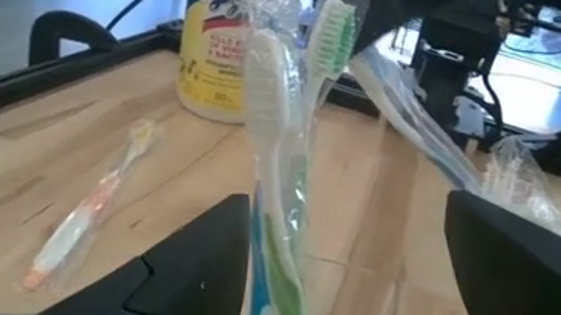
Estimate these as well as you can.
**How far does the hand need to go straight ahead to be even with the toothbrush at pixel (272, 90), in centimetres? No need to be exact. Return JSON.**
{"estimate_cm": 4}

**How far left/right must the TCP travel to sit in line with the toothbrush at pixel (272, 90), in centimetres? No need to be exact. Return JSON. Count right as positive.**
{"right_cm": -2}

